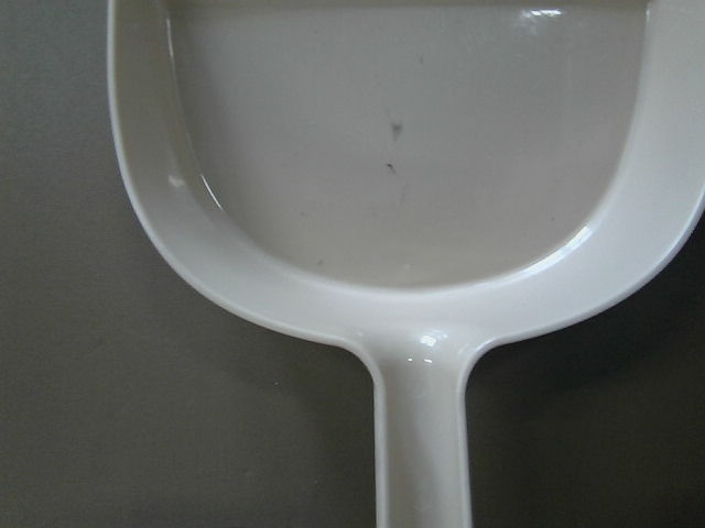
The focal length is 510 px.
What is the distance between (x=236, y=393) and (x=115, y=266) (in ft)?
0.254

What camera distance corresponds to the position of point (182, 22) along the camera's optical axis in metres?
0.217

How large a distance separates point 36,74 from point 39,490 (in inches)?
7.35

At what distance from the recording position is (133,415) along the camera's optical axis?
0.229 meters

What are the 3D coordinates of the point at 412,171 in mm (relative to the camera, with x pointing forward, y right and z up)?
(217, 25, 41)

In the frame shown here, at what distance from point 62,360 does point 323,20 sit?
0.188 m

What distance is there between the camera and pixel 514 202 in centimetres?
21.6

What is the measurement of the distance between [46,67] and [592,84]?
23.5cm

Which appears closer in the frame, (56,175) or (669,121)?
(669,121)

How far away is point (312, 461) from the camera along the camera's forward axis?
8.93 inches

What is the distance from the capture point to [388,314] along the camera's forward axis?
208mm

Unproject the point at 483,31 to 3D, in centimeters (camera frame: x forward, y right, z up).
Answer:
(21.4, 5.4, 9.9)

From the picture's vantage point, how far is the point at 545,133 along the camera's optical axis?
215 mm

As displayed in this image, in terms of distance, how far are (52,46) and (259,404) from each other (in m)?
0.182

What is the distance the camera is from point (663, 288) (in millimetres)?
219

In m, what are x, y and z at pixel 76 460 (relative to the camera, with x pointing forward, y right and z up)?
(0.230, -0.125, -0.087)

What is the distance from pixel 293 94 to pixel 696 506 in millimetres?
249

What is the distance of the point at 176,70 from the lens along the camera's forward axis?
0.716ft

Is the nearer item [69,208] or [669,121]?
[669,121]

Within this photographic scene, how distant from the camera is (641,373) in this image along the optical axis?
0.220 m
